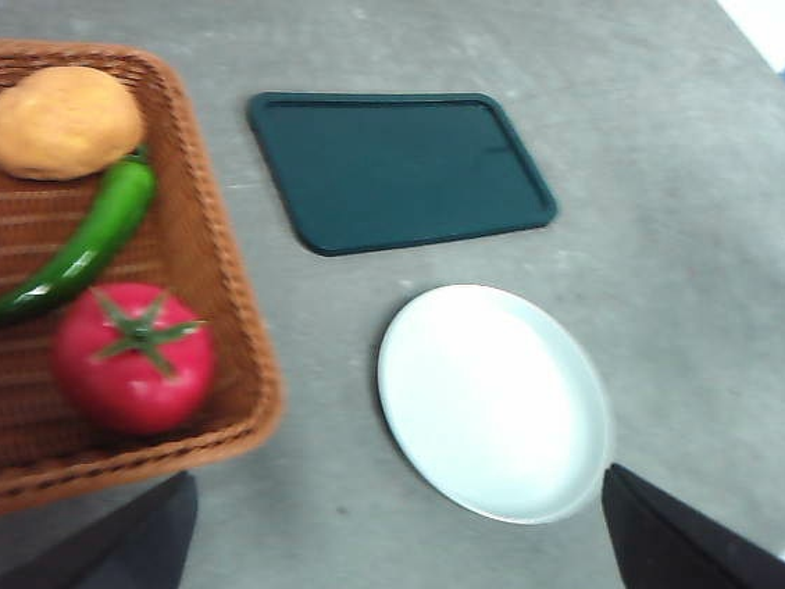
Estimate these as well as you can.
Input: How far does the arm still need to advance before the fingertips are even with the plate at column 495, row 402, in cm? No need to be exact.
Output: 32 cm
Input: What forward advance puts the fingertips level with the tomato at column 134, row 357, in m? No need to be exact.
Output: 0.19 m
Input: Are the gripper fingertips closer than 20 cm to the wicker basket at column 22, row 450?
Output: No
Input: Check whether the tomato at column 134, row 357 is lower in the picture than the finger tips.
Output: No
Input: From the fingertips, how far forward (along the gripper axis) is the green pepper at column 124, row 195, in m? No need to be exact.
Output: 0.30 m
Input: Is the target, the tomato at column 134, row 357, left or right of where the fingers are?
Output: Left
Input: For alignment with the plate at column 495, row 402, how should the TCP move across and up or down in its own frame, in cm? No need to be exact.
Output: Right: 7 cm, then down: 14 cm
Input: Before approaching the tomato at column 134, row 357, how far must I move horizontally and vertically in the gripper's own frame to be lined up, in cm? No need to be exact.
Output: Left: 13 cm, then down: 5 cm
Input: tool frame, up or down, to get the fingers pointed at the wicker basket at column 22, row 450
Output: Down
